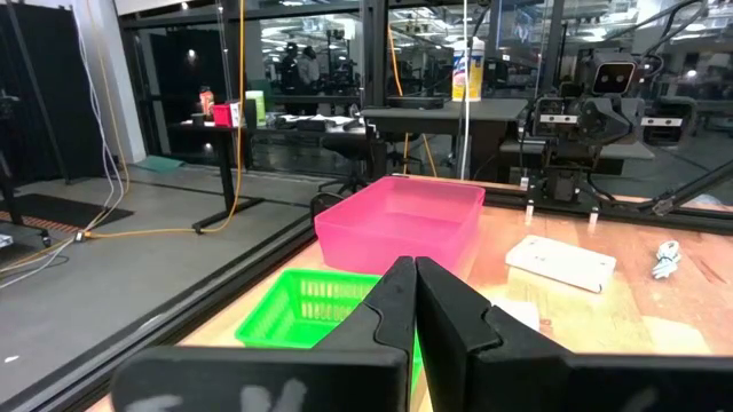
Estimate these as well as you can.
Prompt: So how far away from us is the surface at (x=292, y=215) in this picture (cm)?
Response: About 299.3 cm.

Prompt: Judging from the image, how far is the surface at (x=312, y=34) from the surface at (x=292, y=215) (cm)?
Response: About 170.5 cm.

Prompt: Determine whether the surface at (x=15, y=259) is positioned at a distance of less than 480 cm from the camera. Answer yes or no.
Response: Yes.

